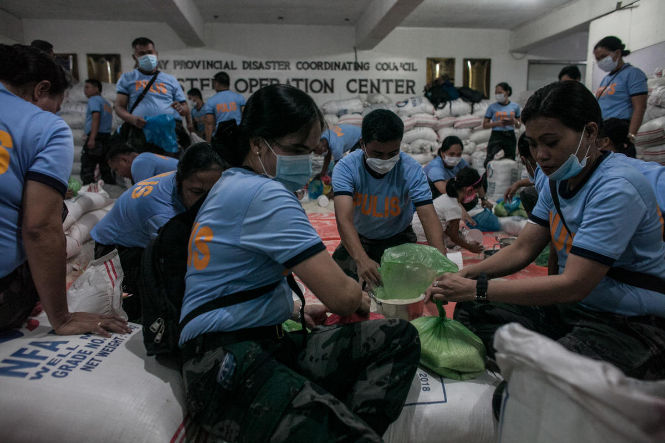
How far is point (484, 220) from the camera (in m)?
4.266
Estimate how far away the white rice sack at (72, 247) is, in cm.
308.8
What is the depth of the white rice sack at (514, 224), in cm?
413.7
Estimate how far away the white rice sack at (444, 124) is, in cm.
761.3
